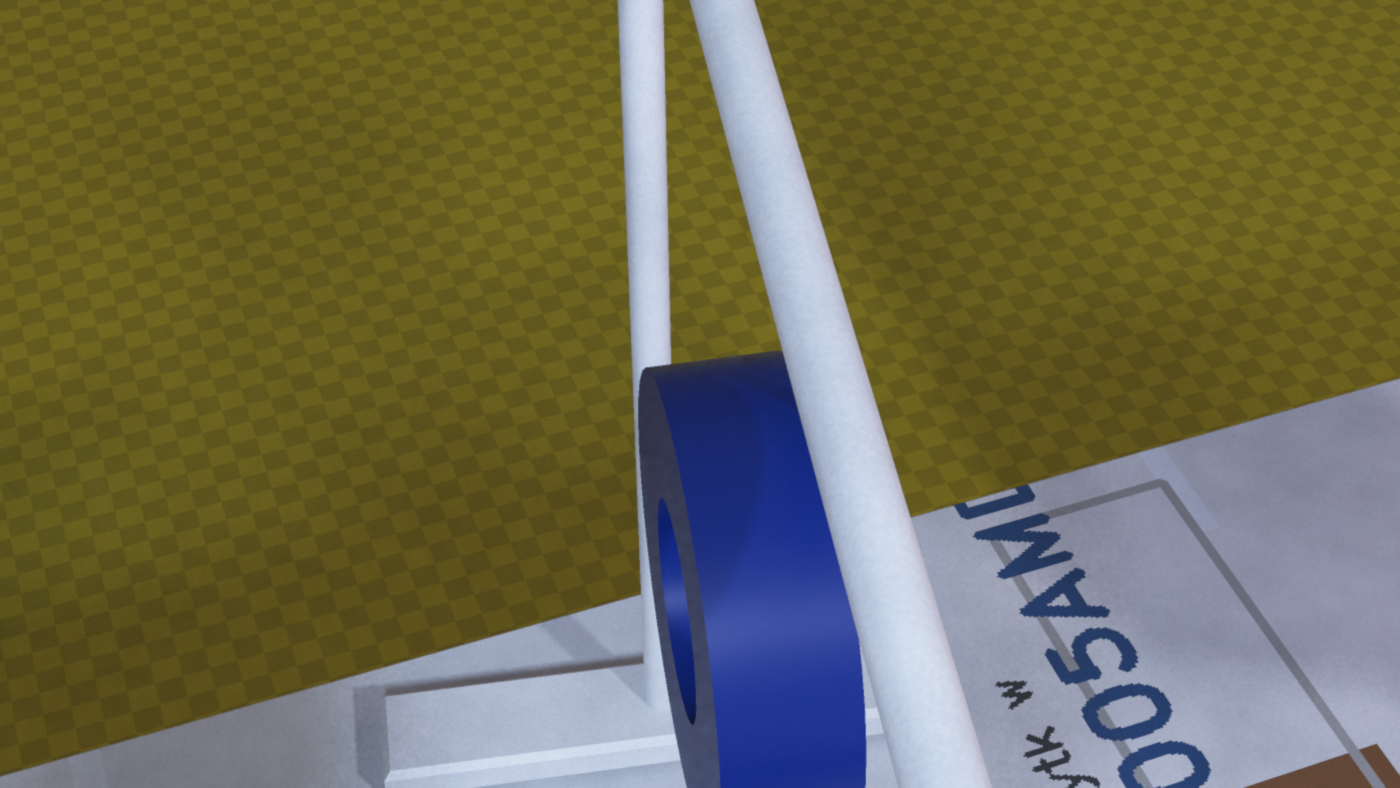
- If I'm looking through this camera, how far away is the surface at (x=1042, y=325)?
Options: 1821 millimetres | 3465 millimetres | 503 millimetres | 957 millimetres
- 1821 millimetres
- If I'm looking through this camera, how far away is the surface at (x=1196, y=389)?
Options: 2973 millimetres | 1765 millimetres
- 1765 millimetres
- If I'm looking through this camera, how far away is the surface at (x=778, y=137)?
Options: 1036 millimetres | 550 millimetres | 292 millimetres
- 292 millimetres
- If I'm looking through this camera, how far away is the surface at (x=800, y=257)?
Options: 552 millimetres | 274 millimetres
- 274 millimetres
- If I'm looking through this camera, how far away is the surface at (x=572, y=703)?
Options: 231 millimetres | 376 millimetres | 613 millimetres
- 613 millimetres
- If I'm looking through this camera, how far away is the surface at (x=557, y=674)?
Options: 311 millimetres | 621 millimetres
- 621 millimetres
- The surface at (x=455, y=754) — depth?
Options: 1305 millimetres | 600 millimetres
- 600 millimetres
